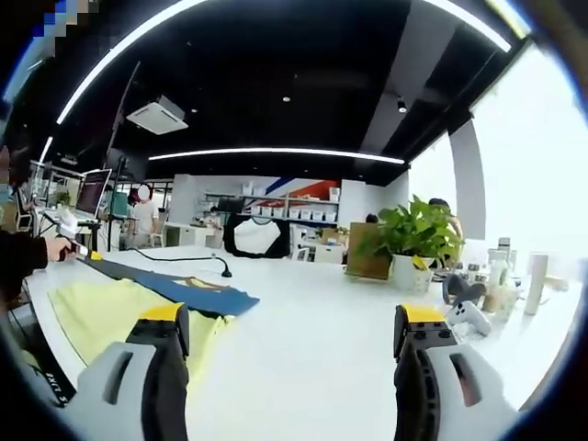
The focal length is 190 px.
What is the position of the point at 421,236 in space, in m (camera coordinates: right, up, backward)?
(0.453, -0.059, -0.569)

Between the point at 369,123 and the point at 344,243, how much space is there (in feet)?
6.719

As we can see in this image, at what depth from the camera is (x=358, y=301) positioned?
1.624 ft

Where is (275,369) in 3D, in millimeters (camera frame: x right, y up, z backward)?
(-22, -196, -197)

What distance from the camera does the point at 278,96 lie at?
2.561m

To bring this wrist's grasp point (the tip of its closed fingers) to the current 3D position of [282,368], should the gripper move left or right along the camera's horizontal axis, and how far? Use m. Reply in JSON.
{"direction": "left", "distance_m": 0.024}

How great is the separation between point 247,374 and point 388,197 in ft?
18.509

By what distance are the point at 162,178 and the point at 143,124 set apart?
12.906 feet

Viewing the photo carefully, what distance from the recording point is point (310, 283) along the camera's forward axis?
66.9 cm

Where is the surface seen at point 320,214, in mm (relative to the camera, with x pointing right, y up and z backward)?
(767, 145, -5215)

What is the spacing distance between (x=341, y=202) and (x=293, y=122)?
2688 mm

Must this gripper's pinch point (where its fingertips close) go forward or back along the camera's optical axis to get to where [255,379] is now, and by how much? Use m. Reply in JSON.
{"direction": "forward", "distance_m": 0.043}

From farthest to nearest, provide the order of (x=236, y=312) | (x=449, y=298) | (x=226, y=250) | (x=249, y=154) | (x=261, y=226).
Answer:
(x=249, y=154)
(x=261, y=226)
(x=226, y=250)
(x=449, y=298)
(x=236, y=312)

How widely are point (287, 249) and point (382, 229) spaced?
699 millimetres

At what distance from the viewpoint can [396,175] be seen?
4553 millimetres

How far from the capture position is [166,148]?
4396 mm

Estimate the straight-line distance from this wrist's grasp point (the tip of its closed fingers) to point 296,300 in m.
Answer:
0.386

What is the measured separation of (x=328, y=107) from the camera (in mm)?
2704

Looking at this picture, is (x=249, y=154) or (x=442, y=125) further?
(x=249, y=154)

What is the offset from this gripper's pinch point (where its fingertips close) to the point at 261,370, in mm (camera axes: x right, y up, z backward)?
(-50, -139, -64)

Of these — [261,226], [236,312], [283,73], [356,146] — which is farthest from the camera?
[356,146]

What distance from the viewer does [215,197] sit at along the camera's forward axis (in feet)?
18.837

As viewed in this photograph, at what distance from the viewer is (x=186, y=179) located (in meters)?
5.810

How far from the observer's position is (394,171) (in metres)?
4.456

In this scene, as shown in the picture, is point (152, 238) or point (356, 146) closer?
point (152, 238)

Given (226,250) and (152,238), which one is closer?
(226,250)

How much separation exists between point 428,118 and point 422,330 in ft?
10.890
